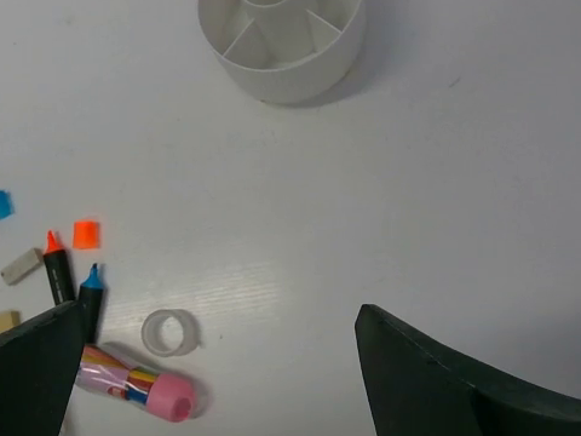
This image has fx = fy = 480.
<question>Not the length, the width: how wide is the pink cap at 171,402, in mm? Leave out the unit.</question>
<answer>46</answer>
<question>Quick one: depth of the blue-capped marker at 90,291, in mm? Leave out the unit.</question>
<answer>516</answer>
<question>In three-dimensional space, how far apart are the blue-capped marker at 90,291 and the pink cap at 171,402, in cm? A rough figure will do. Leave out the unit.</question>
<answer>15</answer>
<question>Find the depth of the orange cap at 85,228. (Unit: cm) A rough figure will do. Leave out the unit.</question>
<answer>53</answer>
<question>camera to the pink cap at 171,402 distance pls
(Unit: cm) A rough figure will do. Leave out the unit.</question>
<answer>45</answer>
